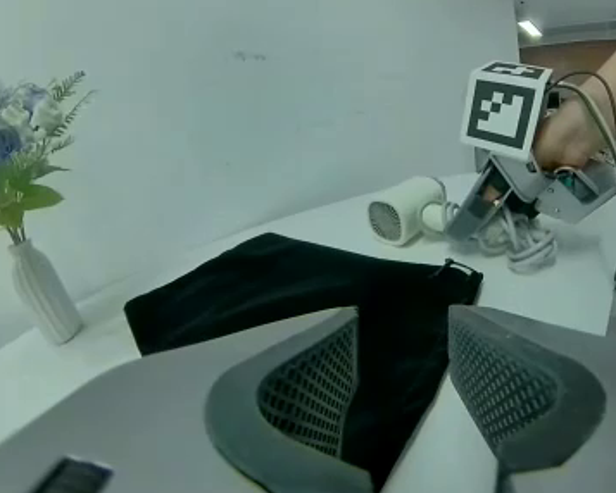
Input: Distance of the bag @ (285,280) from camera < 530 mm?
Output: Yep
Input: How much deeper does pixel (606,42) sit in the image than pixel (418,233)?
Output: It's 1195 mm farther away.
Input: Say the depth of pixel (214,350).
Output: The depth is 88 mm.
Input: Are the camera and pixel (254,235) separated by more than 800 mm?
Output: Nope
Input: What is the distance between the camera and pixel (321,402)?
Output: Roughly 99 mm.
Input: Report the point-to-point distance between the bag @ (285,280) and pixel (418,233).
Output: Looks like 189 mm.
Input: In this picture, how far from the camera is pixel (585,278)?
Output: The depth is 165 mm.
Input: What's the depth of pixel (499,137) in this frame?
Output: Looks like 152 mm.
